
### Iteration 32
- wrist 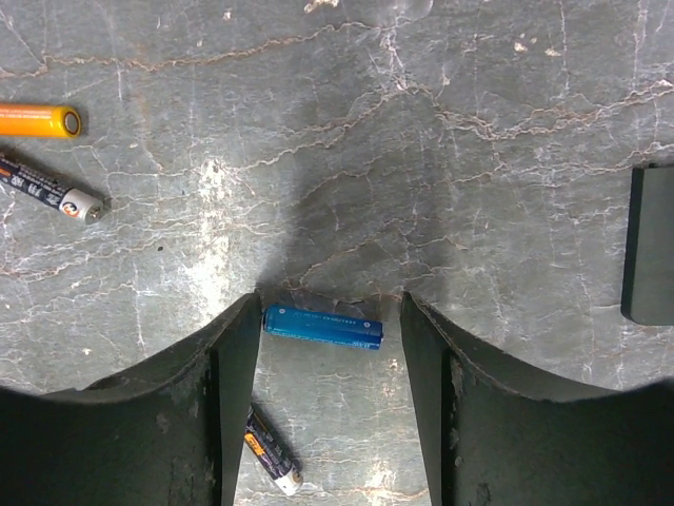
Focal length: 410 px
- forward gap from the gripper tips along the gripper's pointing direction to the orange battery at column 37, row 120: 3.7 centimetres.
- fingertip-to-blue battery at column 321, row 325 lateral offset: 0.3 centimetres left.
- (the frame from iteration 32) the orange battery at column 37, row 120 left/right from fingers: 9.3 centimetres left.

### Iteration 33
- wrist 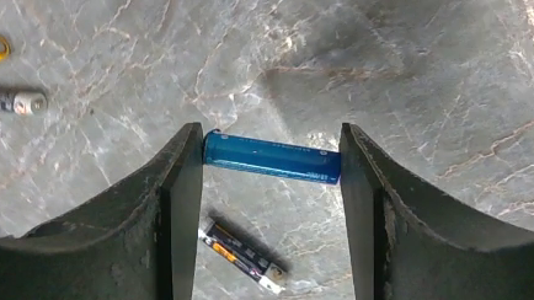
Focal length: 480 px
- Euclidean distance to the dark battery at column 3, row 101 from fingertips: 13.5 centimetres.

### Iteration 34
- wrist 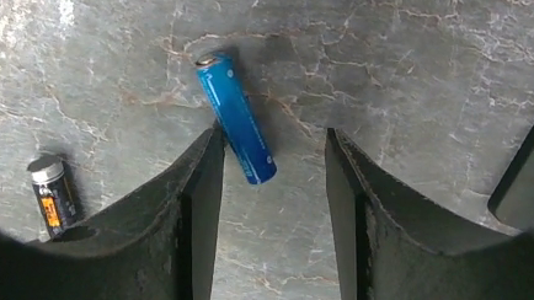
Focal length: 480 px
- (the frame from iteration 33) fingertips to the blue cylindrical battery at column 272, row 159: 0.6 centimetres.
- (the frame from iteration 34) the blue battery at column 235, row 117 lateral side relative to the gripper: Left.
